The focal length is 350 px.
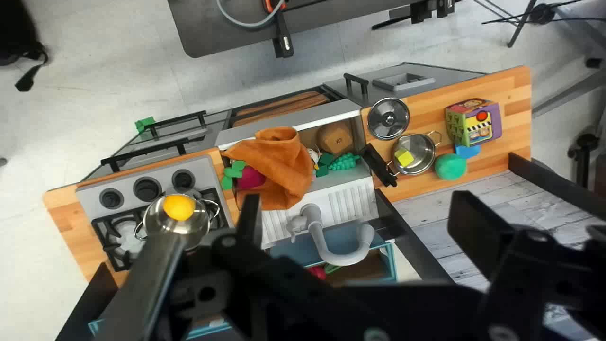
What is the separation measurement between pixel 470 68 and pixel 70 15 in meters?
1.391

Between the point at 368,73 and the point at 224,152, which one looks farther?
the point at 368,73

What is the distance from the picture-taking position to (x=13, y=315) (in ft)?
4.738

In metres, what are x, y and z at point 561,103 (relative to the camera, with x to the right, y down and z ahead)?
(1.032, -0.267, 1.381)

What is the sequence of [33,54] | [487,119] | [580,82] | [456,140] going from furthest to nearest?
[580,82] → [33,54] → [456,140] → [487,119]

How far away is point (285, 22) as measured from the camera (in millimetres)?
635

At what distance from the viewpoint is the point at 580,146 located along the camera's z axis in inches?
58.40

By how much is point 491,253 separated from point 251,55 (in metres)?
1.191

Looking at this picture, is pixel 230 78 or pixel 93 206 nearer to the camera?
pixel 93 206

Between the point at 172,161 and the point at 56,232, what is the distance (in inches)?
36.50

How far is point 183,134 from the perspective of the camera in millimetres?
931

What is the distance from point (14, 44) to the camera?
39.09 inches

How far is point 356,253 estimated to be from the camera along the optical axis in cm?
64.6

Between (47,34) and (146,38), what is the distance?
301mm

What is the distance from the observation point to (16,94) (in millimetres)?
1159

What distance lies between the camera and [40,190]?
50.39 inches

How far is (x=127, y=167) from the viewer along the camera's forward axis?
77.8cm

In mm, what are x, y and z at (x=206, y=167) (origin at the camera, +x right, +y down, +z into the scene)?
(-207, -6, 751)

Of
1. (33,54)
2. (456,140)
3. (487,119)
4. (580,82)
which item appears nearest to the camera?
(487,119)

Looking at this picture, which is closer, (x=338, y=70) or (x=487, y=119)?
(x=487, y=119)

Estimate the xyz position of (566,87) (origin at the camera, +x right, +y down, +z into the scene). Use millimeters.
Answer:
(1051, -331, 1379)

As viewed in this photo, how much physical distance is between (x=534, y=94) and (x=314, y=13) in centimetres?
115.7

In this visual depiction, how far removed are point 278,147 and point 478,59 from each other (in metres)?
0.969
